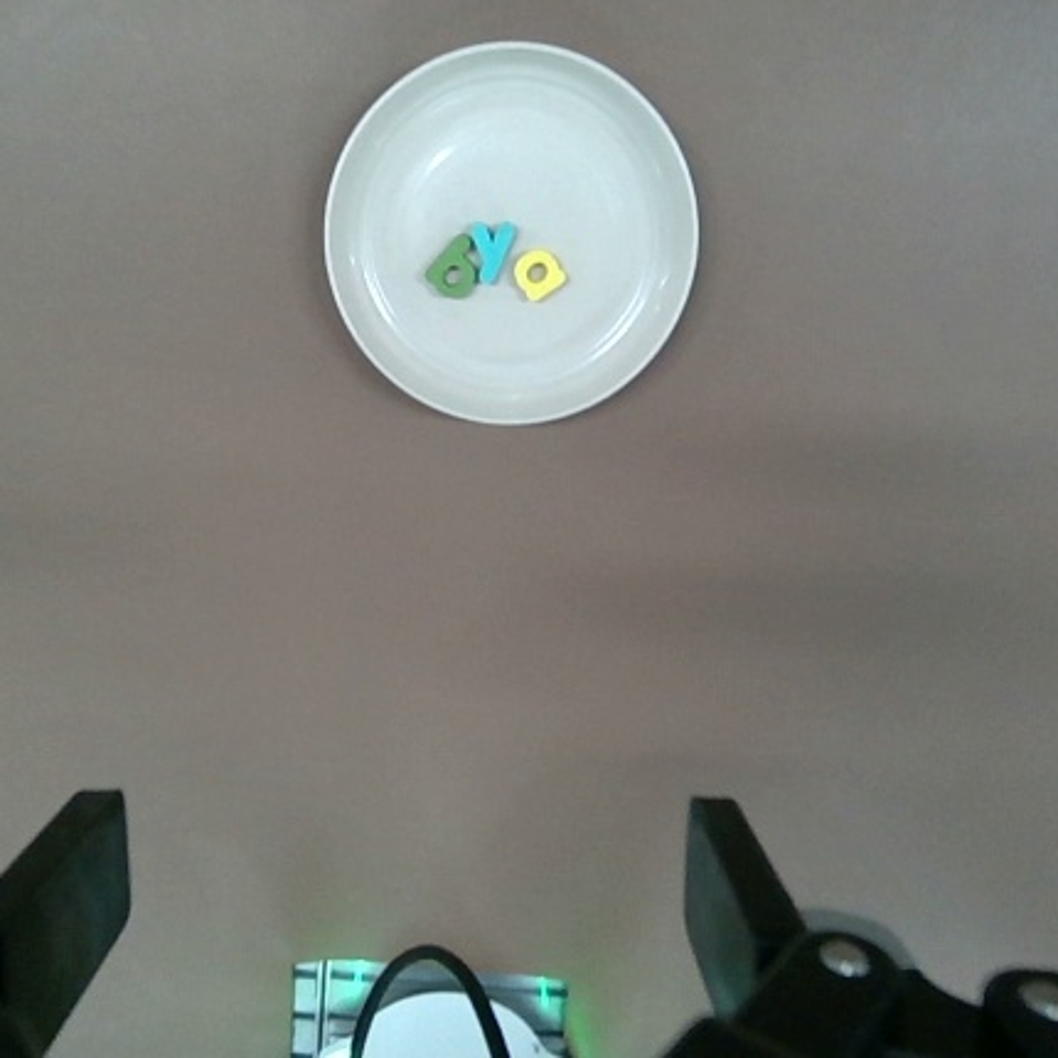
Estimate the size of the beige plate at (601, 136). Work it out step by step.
Physical span ≈ 19.9 cm
Opposite edges: (511, 43), (511, 424)
Span in pixels = 424 - 43 = 381 px
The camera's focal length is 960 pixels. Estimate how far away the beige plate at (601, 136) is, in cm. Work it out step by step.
Distance = focal length * physical span / span in pixels = 960 * 19.9 / 381 = 50.1 cm
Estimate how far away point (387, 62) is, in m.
0.50
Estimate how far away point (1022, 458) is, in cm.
56.0
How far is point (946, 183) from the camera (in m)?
0.52
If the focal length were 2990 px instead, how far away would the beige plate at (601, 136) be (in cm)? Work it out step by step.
Distance = focal length * physical span / span in pixels = 2990 * 19.9 / 381 = 156.2 cm
